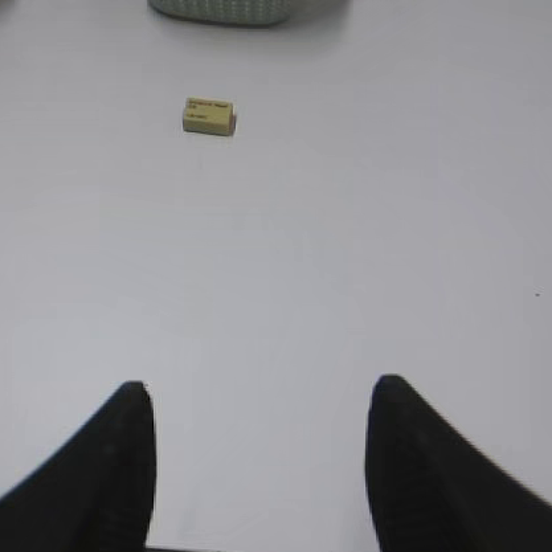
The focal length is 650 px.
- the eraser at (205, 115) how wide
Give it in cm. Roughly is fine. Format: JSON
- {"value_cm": 2}
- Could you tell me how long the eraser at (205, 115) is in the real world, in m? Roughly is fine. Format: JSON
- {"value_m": 0.03}
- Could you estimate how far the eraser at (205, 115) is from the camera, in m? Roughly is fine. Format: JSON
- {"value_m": 0.43}
